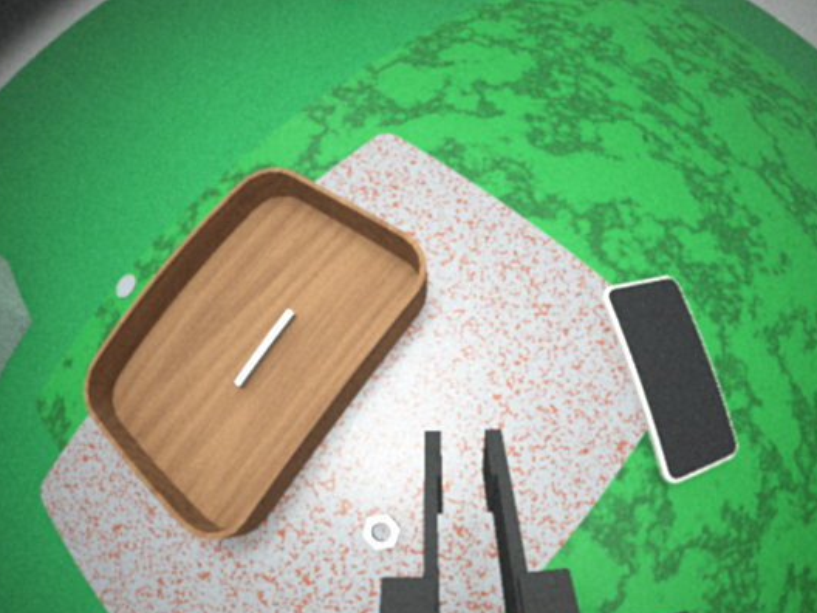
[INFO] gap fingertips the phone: 18.1 centimeters
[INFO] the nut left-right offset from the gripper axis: left: 4.7 centimeters
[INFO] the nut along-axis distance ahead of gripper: 1.8 centimeters
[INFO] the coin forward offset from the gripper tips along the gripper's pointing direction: 16.2 centimeters
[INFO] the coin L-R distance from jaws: left: 27.2 centimeters
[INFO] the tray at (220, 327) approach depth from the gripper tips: 12.7 centimeters
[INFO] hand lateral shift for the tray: left: 16.3 centimeters
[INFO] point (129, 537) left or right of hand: left
